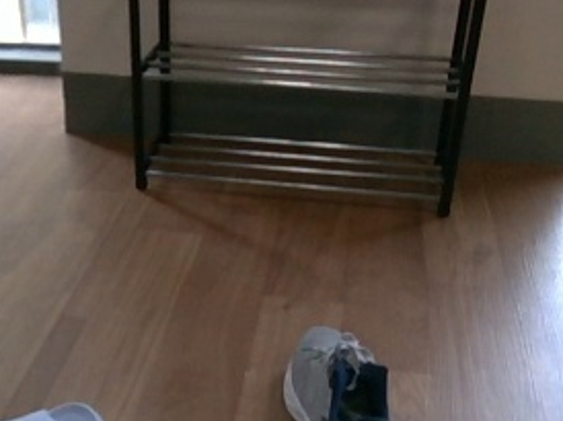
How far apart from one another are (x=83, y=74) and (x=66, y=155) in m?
0.156

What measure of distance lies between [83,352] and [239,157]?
24.89 inches

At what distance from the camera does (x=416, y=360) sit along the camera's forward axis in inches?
37.79

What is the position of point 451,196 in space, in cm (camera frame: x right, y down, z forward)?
(26.6, -1.9, 135.2)

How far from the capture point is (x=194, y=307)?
104.3cm

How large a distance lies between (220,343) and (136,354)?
0.334 ft

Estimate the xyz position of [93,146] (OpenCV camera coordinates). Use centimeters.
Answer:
(-35.0, -11.8, 151.7)

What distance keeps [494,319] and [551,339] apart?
71mm

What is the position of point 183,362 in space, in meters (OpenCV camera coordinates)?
(-0.113, 0.176, 0.933)

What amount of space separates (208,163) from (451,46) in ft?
1.490

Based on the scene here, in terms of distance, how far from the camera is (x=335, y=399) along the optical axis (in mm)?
720

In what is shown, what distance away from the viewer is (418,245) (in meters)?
1.224

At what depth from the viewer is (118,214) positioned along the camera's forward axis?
126.7 cm

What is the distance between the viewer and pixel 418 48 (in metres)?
1.468

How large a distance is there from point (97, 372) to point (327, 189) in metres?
0.575

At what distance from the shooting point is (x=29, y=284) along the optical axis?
3.513 feet

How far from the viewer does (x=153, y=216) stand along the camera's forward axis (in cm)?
127.2

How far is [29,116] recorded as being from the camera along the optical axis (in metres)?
1.651
